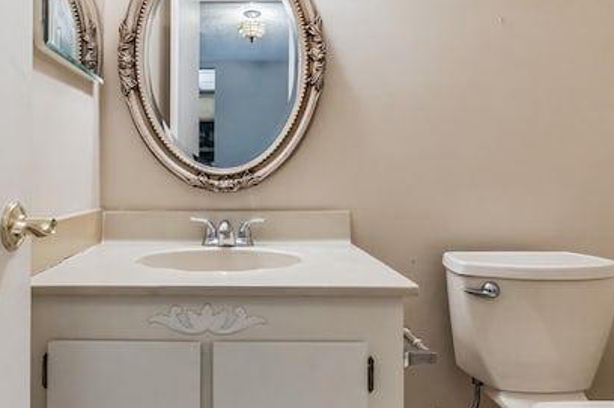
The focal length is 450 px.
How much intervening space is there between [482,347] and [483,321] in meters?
0.07

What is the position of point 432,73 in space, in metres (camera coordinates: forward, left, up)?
(1.42, -0.37, 0.40)

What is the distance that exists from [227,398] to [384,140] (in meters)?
0.87

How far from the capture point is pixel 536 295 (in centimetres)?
124

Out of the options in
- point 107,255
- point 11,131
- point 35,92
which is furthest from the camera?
point 107,255

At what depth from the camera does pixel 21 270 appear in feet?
1.85

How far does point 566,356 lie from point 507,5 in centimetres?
99

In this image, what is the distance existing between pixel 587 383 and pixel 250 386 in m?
0.93

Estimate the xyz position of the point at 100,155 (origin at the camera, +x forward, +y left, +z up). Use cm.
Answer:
(130, 63, 15)

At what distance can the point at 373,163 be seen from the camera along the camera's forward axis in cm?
142

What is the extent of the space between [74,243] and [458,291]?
1.01 meters

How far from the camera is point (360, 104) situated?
140cm

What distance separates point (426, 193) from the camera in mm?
1446

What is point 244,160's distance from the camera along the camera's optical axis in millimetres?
1357

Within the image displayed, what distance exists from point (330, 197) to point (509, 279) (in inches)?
19.8

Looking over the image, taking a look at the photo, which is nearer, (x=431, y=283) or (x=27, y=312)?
(x=27, y=312)

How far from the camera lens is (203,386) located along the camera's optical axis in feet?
2.80

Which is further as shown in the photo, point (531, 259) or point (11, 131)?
point (531, 259)

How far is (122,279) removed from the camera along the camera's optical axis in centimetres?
86

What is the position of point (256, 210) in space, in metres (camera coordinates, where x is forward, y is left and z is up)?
(1.38, 0.16, -0.02)

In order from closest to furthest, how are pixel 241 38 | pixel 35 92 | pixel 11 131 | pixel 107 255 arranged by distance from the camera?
pixel 11 131 → pixel 35 92 → pixel 107 255 → pixel 241 38

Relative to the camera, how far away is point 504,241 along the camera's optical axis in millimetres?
1481

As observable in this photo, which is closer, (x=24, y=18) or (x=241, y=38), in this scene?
(x=24, y=18)
